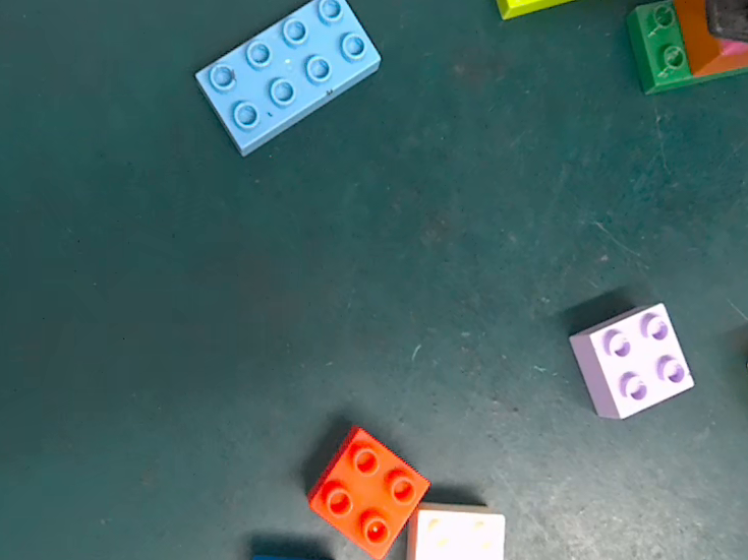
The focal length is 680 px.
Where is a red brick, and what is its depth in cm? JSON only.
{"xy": [368, 493], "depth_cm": 23.7}
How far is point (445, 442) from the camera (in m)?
0.259
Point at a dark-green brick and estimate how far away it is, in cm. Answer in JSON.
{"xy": [658, 44], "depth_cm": 26.6}
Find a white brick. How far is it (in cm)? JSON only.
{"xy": [455, 559], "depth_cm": 23.8}
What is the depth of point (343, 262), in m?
0.259
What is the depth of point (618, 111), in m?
0.274
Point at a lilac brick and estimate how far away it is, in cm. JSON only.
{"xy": [630, 361], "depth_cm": 24.9}
